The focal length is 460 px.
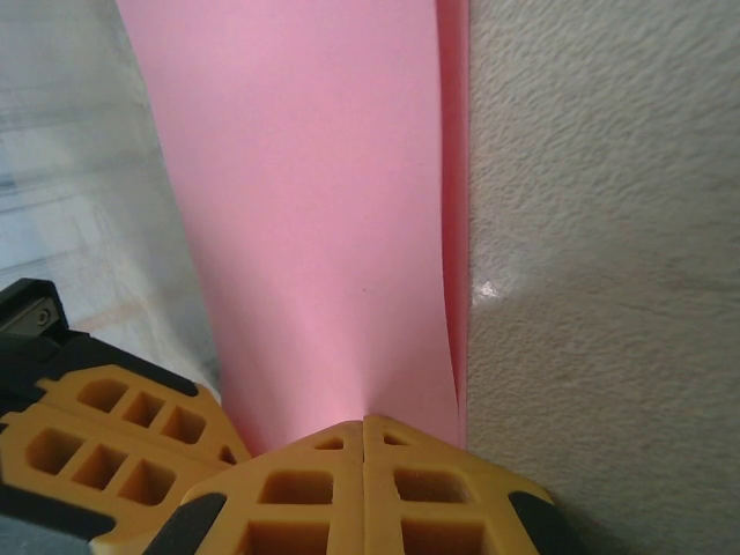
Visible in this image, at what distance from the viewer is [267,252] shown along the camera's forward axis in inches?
3.94

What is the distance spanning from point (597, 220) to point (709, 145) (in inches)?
0.43

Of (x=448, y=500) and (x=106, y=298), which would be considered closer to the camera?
(x=448, y=500)

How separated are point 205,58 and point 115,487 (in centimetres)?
9.8

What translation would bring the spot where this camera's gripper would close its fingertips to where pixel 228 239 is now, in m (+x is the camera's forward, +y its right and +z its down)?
(0.020, -0.035, -0.043)

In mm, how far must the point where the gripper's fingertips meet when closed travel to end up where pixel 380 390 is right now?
15

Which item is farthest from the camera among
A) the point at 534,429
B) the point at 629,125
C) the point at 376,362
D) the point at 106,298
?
the point at 106,298

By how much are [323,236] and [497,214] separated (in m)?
0.037

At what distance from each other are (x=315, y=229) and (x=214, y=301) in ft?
0.226

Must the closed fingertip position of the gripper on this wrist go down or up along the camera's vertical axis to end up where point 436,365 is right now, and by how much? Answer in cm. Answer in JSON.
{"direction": "up", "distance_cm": 2.0}

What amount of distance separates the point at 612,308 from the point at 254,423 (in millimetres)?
132

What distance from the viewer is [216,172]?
10.5cm

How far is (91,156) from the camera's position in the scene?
19.0cm

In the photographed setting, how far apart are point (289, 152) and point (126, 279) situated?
183mm

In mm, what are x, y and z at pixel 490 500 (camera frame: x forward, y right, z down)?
(62, 17, 31)

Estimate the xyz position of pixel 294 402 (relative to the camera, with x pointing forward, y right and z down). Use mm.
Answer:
(119, -19, 34)

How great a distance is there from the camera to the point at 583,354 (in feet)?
0.167

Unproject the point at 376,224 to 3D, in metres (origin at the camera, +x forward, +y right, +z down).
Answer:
(0.069, 0.001, -0.008)

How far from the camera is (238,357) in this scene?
140 mm

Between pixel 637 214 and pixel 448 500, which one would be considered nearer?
pixel 637 214

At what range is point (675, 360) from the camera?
0.142ft

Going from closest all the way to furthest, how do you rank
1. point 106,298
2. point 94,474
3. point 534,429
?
point 534,429
point 94,474
point 106,298

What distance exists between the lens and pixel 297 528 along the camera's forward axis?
60mm

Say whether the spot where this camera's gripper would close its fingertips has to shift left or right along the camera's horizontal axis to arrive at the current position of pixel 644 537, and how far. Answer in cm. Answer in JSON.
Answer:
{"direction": "right", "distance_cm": 3.2}

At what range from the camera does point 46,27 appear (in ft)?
0.553

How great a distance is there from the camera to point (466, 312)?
6.2 cm

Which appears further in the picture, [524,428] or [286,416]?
[286,416]
